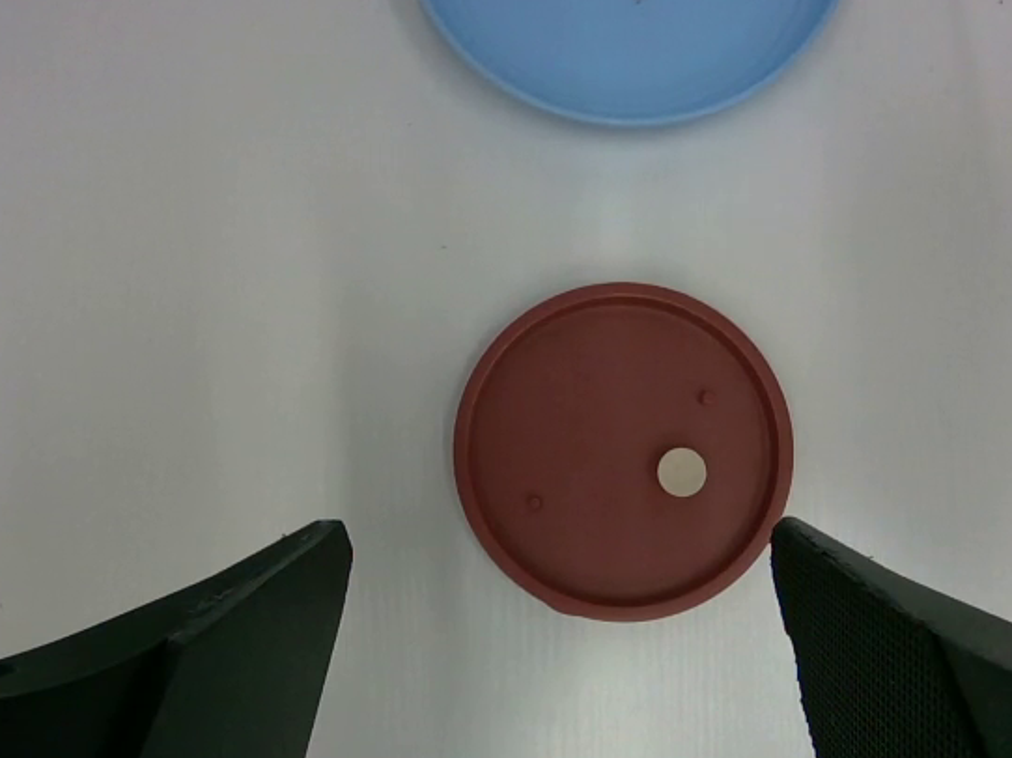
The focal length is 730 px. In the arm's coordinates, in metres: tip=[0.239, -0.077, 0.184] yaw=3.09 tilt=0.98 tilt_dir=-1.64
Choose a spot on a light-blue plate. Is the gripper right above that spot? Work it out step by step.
Light-blue plate: pixel (590, 58)
Going straight down, the gripper lands at: (546, 529)
Error right in the picture: about 0.020 m
Error up in the picture: about 0.212 m
Picture right, in the arm's axes = (cos(yaw), sin(yaw)) = (cos(3.09), sin(3.09)) = (-0.999, 0.052)
Picture up, in the arm's axes = (-sin(yaw), cos(yaw)) = (-0.052, -0.999)
Move = error right * picture right + error up * picture up = 0.020 * (-0.999, 0.052) + 0.212 * (-0.052, -0.999) = (-0.031, -0.211) m
Goal = tip + move = (0.239, -0.077) + (-0.031, -0.211) = (0.208, -0.288) m
Length of the move = sqrt((-0.031)^2 + (-0.211)^2) = 0.213 m
Lined up (within 0.02 m)? 0.213 >= 0.02, so no
